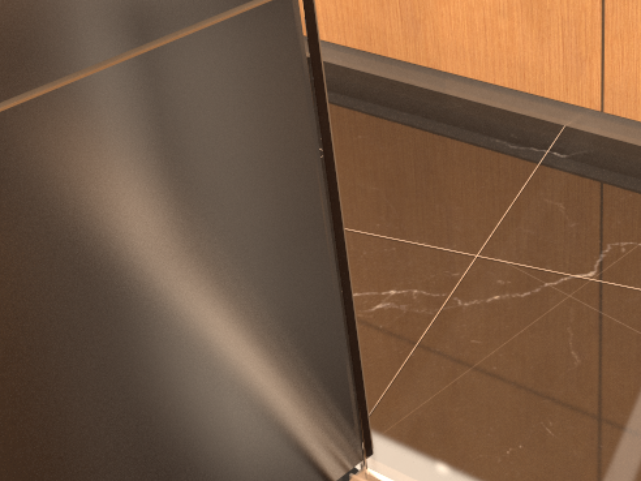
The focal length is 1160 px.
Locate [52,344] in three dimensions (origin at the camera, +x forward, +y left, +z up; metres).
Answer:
(1.51, 0.33, -0.13)

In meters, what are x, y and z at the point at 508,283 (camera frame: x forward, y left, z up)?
(1.55, -0.25, -0.06)

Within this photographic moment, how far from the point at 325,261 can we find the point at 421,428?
0.32m

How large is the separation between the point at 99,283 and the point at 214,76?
0.30 meters

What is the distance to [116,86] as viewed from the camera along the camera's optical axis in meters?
1.41

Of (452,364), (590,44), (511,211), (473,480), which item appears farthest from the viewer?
(473,480)

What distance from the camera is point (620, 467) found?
1.59m

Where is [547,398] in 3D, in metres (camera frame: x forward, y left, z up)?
(1.62, -0.32, -0.22)

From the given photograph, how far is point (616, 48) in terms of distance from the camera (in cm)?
124

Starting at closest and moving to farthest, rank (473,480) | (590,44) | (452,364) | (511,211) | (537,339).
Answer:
(590,44)
(511,211)
(537,339)
(452,364)
(473,480)

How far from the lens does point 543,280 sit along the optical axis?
4.93 ft

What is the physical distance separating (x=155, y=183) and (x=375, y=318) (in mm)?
446

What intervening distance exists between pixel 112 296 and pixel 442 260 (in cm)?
44

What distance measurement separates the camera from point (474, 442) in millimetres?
1782

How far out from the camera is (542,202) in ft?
4.70

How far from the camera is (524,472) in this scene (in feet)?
5.71

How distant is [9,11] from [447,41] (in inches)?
19.8

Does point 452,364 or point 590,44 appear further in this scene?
point 452,364

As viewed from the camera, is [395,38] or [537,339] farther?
[537,339]

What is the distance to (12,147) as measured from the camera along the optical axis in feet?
4.46

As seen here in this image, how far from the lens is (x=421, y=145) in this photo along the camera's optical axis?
1.52m

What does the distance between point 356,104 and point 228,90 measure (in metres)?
0.17

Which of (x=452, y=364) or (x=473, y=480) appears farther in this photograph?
(x=473, y=480)
